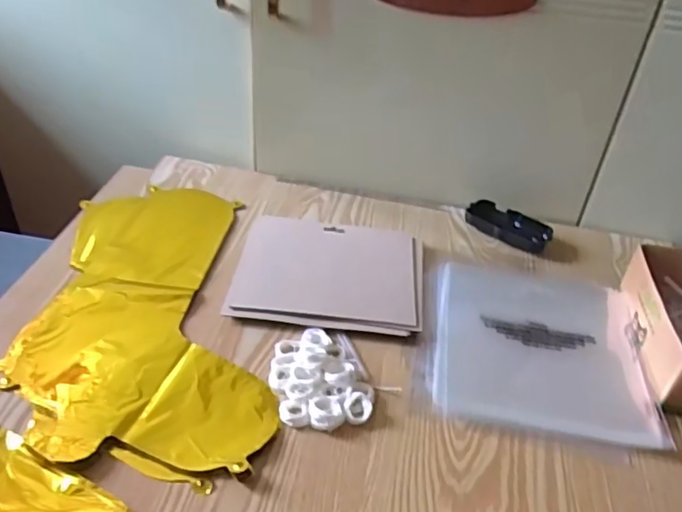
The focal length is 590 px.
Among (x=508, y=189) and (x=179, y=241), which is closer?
(x=179, y=241)

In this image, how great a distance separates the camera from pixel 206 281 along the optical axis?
0.670 metres

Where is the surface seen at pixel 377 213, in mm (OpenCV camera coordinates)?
(50, -59, 819)

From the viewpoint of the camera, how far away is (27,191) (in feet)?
3.547

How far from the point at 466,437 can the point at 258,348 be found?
21.7cm

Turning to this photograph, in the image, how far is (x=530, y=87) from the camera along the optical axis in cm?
76.5

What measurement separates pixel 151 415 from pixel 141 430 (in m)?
0.017

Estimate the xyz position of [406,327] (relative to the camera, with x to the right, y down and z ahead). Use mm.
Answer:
(68, 75, 619)

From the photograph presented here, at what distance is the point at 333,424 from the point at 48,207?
851 mm

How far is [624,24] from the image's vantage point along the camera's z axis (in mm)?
685

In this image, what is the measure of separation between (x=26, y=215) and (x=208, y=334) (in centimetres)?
69.0

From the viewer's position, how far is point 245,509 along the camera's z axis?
458mm

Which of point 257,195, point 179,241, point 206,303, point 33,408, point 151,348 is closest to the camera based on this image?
point 33,408

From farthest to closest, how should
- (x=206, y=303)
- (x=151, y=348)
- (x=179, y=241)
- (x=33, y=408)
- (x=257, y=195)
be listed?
1. (x=257, y=195)
2. (x=179, y=241)
3. (x=206, y=303)
4. (x=151, y=348)
5. (x=33, y=408)

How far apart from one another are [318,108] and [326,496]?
524 mm

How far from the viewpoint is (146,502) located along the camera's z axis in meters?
0.457

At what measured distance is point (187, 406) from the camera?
524 millimetres

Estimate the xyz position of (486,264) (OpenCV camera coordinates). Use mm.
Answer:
(182, 11, 740)

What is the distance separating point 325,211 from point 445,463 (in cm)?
39.5

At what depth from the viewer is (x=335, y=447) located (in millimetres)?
508

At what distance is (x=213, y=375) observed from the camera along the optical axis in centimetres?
55.4

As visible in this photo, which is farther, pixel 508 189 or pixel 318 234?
pixel 508 189

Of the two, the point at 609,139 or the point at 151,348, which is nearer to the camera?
the point at 151,348
